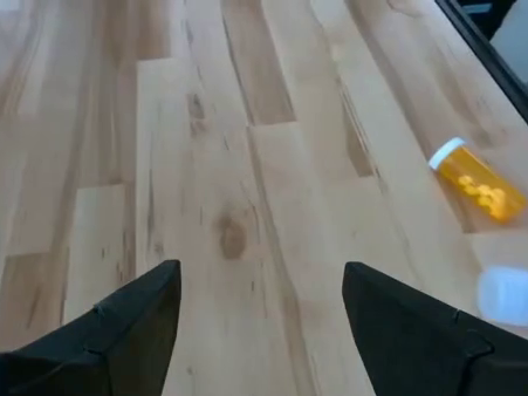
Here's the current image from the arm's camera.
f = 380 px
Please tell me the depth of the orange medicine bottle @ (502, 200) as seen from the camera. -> about 25.1 cm
